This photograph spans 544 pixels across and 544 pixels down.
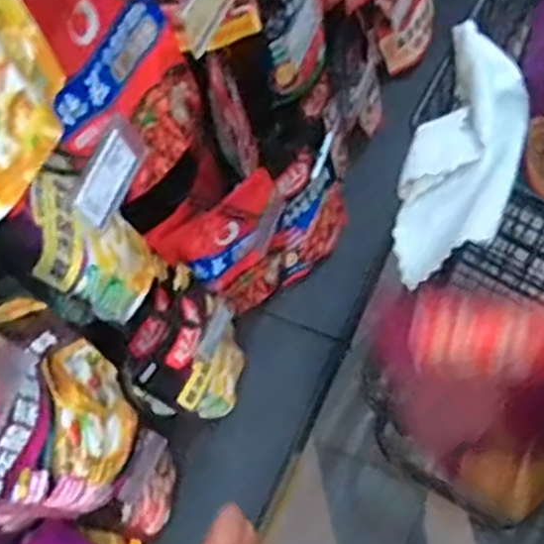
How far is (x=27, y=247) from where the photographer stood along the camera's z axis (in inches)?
26.37

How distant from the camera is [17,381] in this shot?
0.630 metres

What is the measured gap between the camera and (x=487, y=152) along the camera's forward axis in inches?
21.64

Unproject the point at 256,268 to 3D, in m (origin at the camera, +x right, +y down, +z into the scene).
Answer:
(-0.021, -0.004, 1.111)

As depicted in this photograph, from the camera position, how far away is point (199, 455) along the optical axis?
45.55 inches

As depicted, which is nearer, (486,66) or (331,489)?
(486,66)

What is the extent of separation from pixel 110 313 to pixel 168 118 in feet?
0.757

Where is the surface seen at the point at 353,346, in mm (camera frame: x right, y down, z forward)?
(147, 135, 1305)

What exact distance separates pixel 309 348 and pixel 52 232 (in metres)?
0.684

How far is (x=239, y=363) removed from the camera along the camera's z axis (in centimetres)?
111.8

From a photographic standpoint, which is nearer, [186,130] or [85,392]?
[85,392]

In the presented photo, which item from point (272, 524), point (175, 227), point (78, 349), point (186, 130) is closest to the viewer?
point (78, 349)

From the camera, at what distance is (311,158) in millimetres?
1147

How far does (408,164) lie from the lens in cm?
56.1

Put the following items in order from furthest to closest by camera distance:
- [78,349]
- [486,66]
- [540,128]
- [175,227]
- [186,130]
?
1. [175,227]
2. [186,130]
3. [78,349]
4. [540,128]
5. [486,66]

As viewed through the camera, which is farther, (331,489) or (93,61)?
(331,489)

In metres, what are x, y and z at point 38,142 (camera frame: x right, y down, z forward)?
(-0.152, -0.083, 0.525)

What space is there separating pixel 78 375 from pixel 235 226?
0.374 m

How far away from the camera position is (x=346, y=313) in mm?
1333

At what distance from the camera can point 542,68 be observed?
607 millimetres

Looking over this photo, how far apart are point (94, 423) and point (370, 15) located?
986 millimetres

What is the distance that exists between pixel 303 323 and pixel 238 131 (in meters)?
0.414

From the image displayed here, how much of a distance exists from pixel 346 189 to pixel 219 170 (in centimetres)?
39.1
